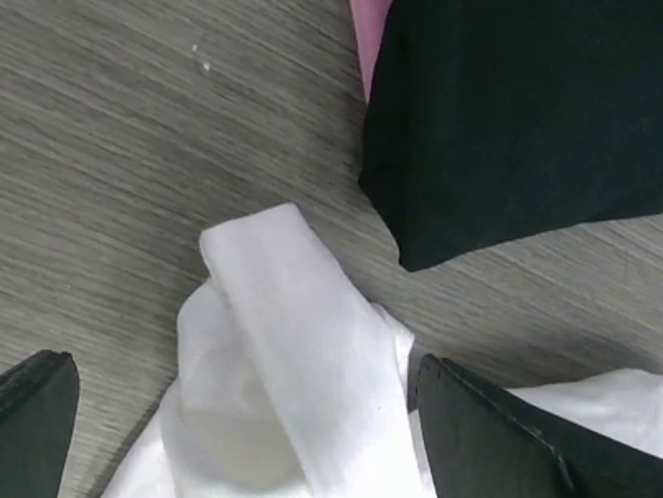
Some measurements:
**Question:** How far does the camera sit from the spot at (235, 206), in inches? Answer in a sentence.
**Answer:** Relative to the camera, the spot at (235, 206) sits at a depth of 8.4 inches.

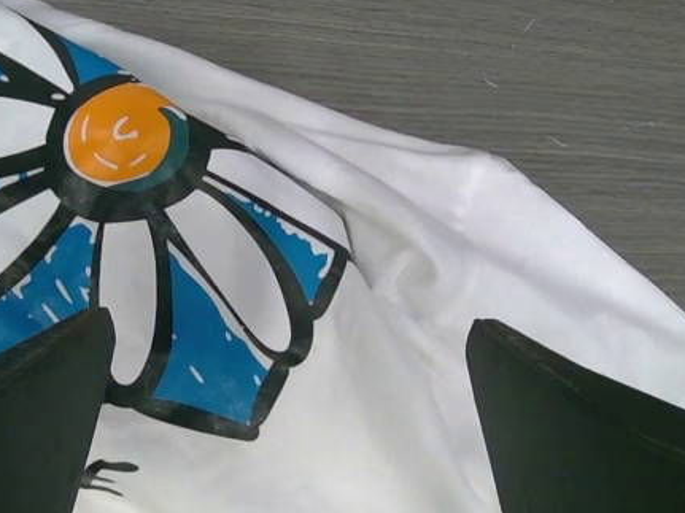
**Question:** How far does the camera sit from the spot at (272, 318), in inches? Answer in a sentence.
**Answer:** Relative to the camera, the spot at (272, 318) sits at a depth of 9.8 inches.

